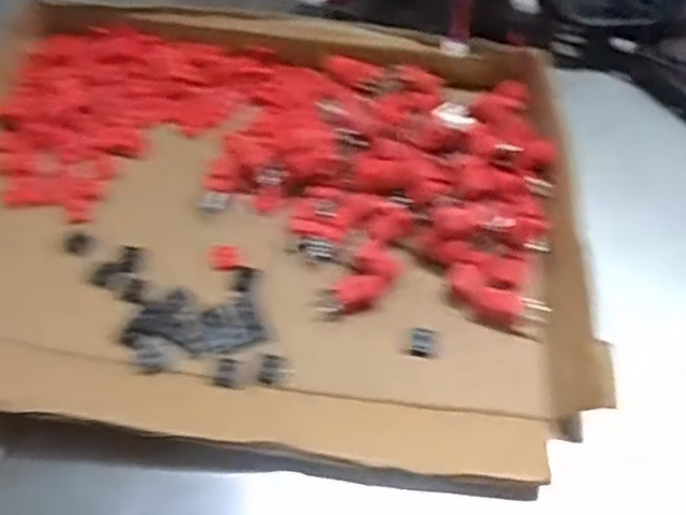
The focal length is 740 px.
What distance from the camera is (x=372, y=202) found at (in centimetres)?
38.5

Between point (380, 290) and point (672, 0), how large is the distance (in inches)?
10.73

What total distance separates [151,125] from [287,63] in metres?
0.089

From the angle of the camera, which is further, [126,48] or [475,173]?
[126,48]

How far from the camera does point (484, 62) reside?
17.47 inches

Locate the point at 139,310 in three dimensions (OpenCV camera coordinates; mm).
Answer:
(-98, 25, 349)

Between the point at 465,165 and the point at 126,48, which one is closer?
the point at 465,165

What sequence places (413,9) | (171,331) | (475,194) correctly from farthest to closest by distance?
(413,9) → (475,194) → (171,331)

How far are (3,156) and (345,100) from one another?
0.192m

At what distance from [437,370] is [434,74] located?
0.193 m

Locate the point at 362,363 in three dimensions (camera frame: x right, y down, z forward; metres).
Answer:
(0.009, 0.050, 0.347)

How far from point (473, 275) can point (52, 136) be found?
0.244m

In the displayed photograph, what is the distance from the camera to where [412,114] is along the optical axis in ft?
1.360

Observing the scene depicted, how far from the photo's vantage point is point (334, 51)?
1.462 ft

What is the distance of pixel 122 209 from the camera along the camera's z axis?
386mm

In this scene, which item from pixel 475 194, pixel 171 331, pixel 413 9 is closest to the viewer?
pixel 171 331

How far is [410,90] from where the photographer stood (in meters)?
0.443

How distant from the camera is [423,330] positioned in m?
0.356

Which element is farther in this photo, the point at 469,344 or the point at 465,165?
the point at 465,165

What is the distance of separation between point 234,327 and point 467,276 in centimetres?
11.7

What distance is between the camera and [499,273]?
36.7 cm

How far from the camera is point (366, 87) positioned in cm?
44.0

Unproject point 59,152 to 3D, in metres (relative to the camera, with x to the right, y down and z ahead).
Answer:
(-0.157, -0.058, 0.406)
